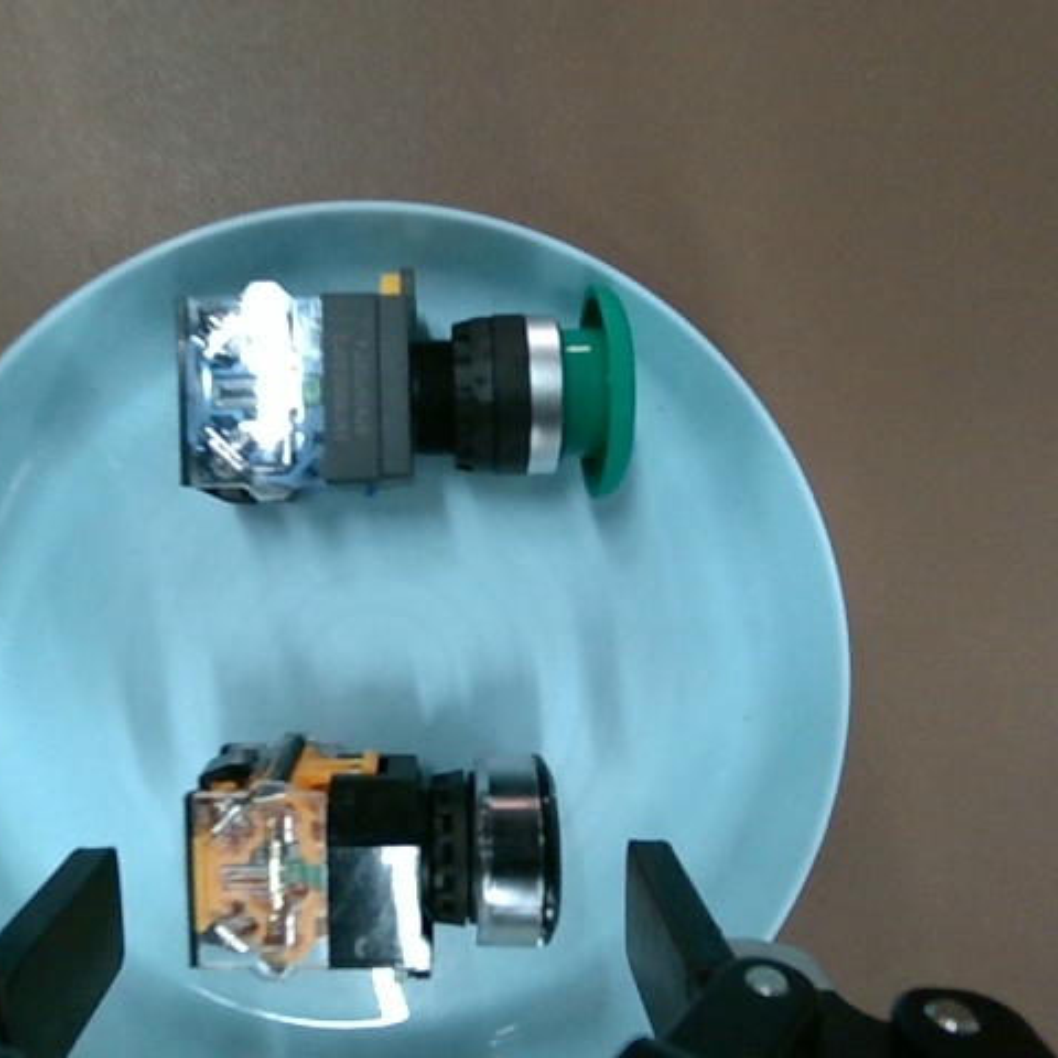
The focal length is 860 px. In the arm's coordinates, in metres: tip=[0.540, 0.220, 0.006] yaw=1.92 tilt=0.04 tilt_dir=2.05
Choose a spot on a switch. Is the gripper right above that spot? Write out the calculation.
Switch: pixel (360, 878)
Spot straight below the gripper: (379, 861)
Offset right in the image ≈ -0.003 m
Offset up in the image ≈ 0.003 m
Image right, in the arm's axes = (cos(yaw), sin(yaw)) = (cos(1.92), sin(1.92)) = (-0.342, 0.940)
Image up, in the arm's axes = (-sin(yaw), cos(yaw)) = (-0.940, -0.342)
Move = offset right × image right + offset up × image up = -0.003 × (-0.342, 0.940) + 0.003 × (-0.940, -0.342) = (-0.002, -0.004) m
Goal = tip + move = (0.540, 0.220) + (-0.002, -0.004) = (0.538, 0.216) m
Length of the move = √((-0.002)² + (-0.004)²) = 0.004 m
Lined up (within 0.02 m)? 0.004 < 0.02, so yes
